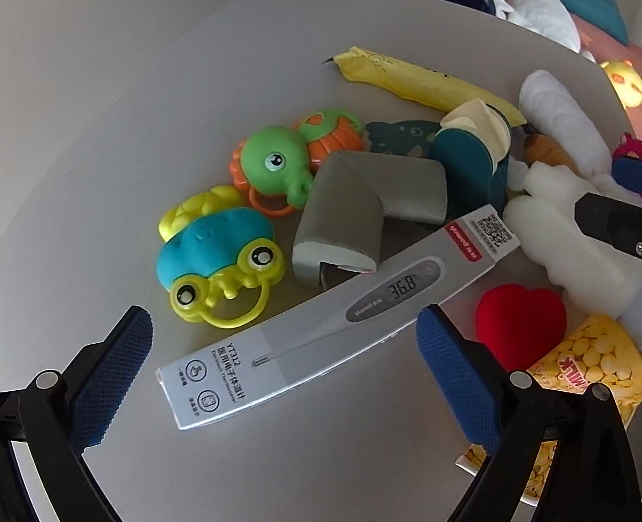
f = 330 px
distance from camera to the point at [58, 21] in m?
Answer:
0.134 m
Can you tell if the point at [441, 219] is more than 0.2 m away from the camera?
Answer:
nope
distance from the point at [100, 153] to the point at [441, 219] in m?
Answer:
0.228 m
The point at [377, 192] vs the point at [397, 142], which is nearer the lens?
Answer:
the point at [377, 192]
Could you check which is nearer to the camera, the point at [136, 395] or the point at [100, 153]?
Answer:
the point at [136, 395]
Length of the straight line joining the point at [58, 21] and the point at [377, 192] in m?
Answer:
0.258 m
I'd like the distance from the camera to the point at [141, 316]. Measure in m.
Answer:
0.095 m
